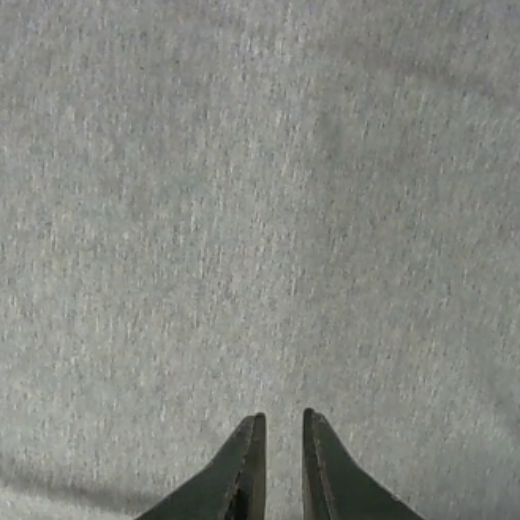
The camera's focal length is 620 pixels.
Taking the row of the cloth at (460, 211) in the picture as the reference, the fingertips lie below it.
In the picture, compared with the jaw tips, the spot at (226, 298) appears higher.
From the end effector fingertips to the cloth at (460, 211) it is 152 mm.
